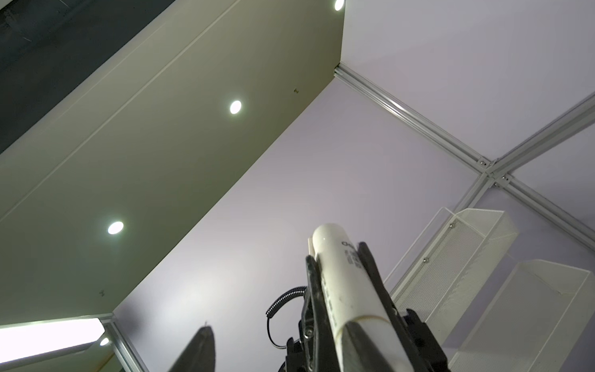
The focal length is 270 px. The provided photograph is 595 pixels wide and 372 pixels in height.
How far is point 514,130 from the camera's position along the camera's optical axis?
2.196 feet

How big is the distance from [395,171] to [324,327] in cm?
73.7

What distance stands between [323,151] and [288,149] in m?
0.111

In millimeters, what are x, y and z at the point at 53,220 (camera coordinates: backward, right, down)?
(-1662, -1624, 210)

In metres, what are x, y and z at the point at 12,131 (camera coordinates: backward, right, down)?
(-1.402, -1.624, -0.290)

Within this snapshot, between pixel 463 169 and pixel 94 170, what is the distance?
2.021 metres

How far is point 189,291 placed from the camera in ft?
2.476

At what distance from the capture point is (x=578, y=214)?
2.344 ft

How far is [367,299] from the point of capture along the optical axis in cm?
11.8

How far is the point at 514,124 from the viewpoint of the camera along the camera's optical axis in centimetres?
66.2

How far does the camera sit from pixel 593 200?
2.167ft

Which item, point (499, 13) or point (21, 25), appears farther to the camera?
point (21, 25)

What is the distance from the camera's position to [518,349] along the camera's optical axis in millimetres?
627

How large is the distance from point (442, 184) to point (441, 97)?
0.729ft

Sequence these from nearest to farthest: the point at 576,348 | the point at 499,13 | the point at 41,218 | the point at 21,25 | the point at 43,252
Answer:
1. the point at 499,13
2. the point at 576,348
3. the point at 21,25
4. the point at 41,218
5. the point at 43,252

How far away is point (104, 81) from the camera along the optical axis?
1.435 m

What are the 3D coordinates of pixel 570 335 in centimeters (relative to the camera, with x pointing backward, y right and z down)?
(-55.8, 51.6, 26.6)

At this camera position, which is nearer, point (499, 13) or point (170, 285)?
point (499, 13)

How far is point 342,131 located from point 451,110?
295 mm

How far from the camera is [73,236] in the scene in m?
1.836

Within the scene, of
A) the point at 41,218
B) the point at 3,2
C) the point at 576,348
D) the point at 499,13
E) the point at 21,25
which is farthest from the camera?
the point at 41,218

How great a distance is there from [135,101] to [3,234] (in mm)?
1081

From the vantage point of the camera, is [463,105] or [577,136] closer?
[577,136]
